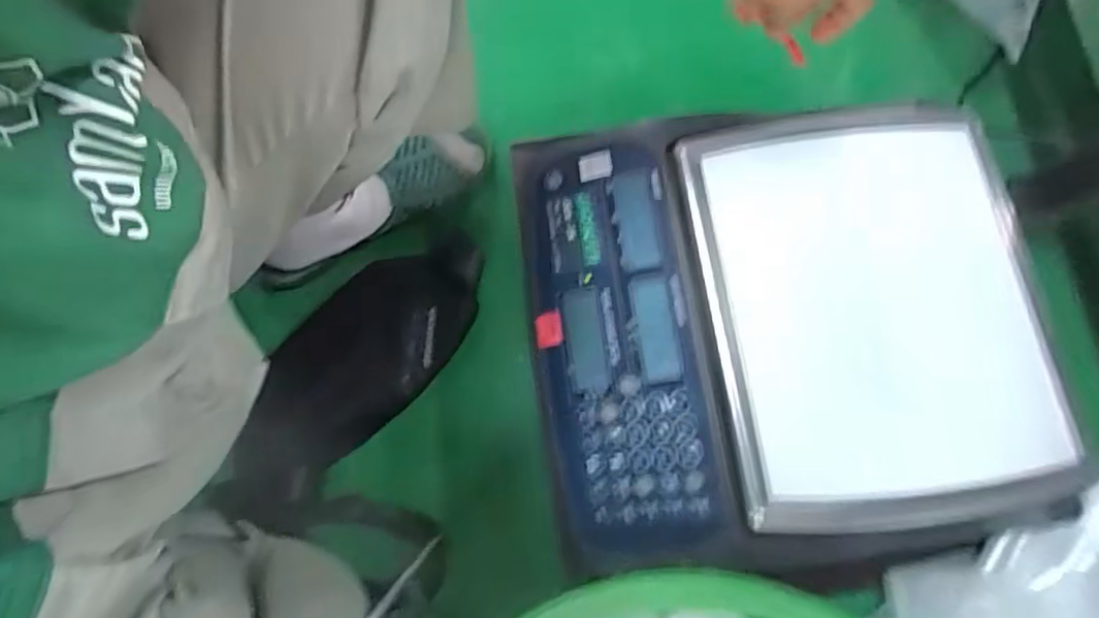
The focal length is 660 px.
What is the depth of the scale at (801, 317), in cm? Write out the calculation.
Edges: (534, 373), (1061, 373)
True size: about 42.1 cm
Size in pixels = 1061 - 534 = 527 px
Distance from the camera = focal length * true size / size in pixels = 660 * 42.1 / 527 = 52.7 cm
